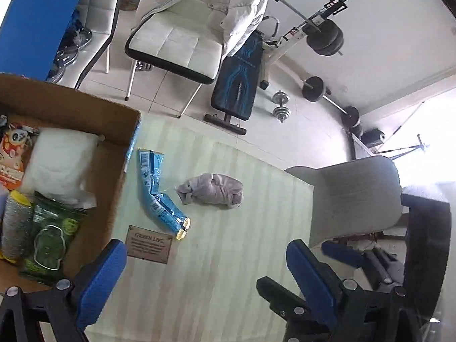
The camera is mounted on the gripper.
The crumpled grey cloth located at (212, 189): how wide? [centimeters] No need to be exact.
Probably around 6 centimeters.
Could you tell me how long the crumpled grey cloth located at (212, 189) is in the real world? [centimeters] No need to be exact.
Estimated 13 centimeters.
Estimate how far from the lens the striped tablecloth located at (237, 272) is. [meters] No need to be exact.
Roughly 0.41 meters from the viewpoint.
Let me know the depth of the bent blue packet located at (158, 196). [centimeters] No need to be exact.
34 centimeters.
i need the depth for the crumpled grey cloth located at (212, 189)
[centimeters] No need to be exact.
I'd estimate 38 centimeters.
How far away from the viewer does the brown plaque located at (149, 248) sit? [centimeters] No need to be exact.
Looks like 34 centimeters.
